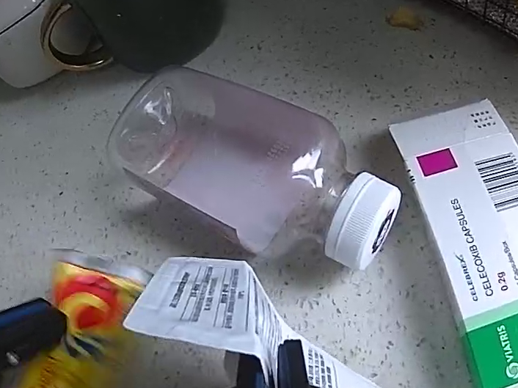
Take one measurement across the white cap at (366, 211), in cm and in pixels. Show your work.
Real size ≈ 3.8 cm
Edges: (341, 264), (382, 180)
Size in the image = √((382 - 341)² + (264 - 180)²) = 93 px
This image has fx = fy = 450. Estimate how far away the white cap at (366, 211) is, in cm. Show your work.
Distance = focal length · real size / size in the image = 450 · 3.8 / 93 = 18.4 cm
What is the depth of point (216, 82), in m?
0.208
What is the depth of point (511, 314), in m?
0.159
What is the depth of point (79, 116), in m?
0.293
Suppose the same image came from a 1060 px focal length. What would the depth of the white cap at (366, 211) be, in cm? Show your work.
Distance = focal length · real size / size in the image = 1060 · 3.8 / 93 = 43.3 cm
